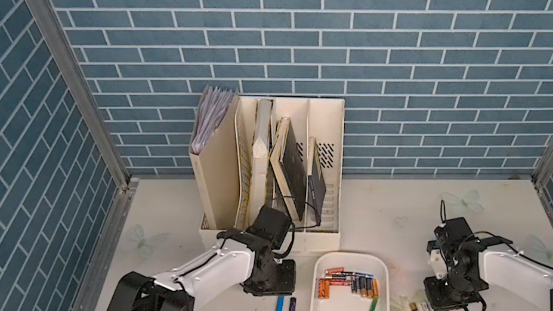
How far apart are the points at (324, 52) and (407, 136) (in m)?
0.328
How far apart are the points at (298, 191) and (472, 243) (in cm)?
46.6
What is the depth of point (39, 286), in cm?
89.9
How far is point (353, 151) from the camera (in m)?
1.192
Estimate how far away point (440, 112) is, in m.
1.108
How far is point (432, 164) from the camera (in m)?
1.240
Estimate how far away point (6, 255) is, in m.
0.810
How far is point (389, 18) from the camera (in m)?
0.924
